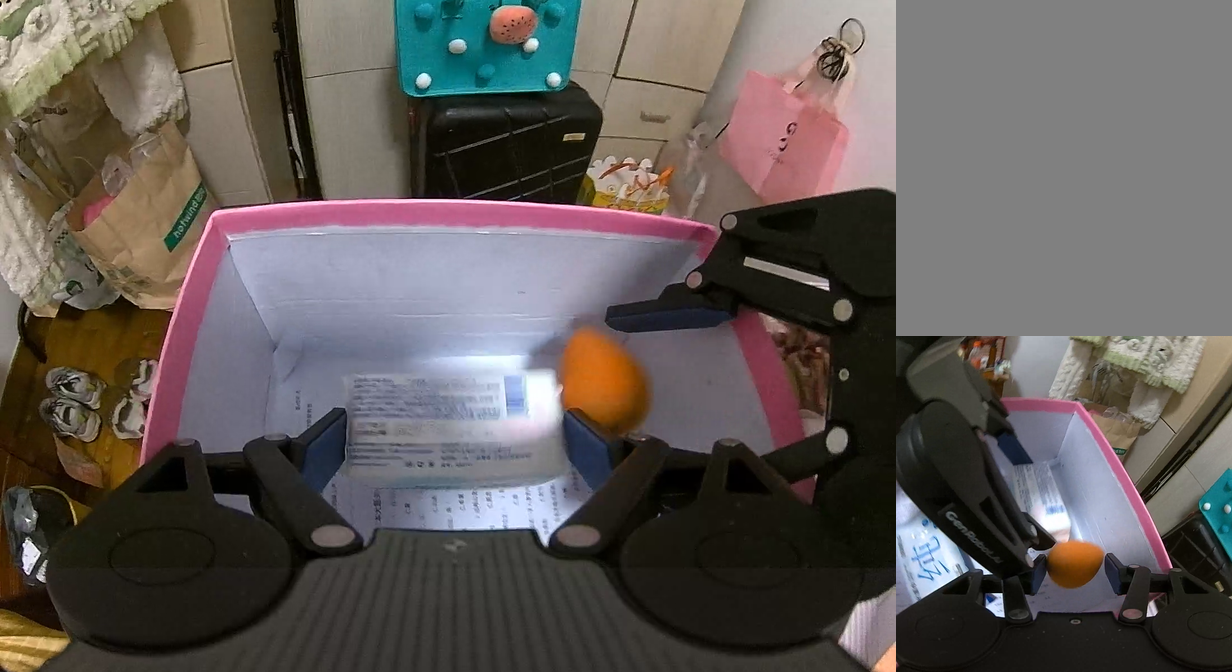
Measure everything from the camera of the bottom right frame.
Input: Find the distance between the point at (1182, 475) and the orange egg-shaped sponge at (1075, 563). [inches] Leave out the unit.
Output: 31.7
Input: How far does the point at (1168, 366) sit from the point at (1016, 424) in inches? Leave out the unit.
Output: 30.7
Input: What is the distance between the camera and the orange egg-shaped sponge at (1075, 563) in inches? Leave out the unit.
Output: 5.5
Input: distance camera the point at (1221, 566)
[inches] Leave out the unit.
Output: 18.0
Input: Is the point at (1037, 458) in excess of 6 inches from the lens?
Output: Yes.
